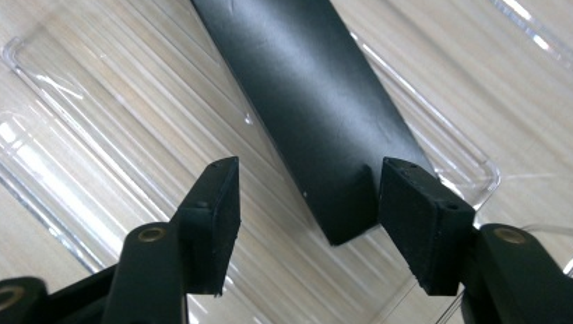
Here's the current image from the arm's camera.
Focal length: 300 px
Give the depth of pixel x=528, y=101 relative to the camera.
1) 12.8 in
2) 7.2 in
2
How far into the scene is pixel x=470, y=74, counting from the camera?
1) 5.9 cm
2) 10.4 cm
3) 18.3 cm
3
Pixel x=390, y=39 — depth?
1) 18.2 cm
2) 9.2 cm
1
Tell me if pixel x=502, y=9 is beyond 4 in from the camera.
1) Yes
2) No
1
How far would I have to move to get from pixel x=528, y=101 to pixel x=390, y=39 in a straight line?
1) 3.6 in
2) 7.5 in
1
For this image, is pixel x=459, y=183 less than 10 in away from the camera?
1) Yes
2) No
1
